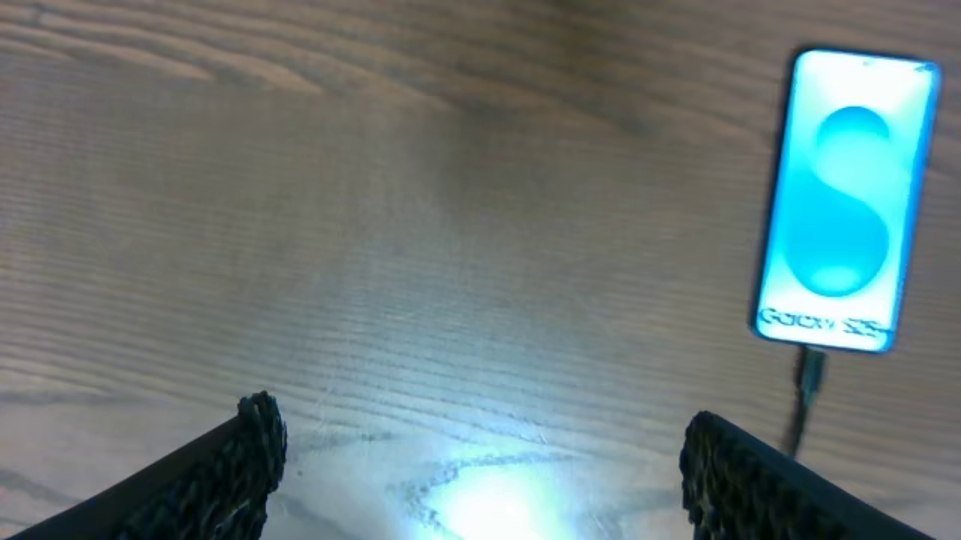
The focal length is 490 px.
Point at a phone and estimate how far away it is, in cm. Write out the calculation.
Position in the image: (862, 96)
Opposite edges: (823, 345), (869, 55)
Size in the image = sqrt((869 - 823)^2 + (345 - 55)^2) = 294 px
Actual size: about 15.8 cm
Distance = focal length * actual size / size in the image = 490 * 15.8 / 294 = 26.3 cm
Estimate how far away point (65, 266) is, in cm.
27.2
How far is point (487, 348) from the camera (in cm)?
27.5
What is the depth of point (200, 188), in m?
0.270
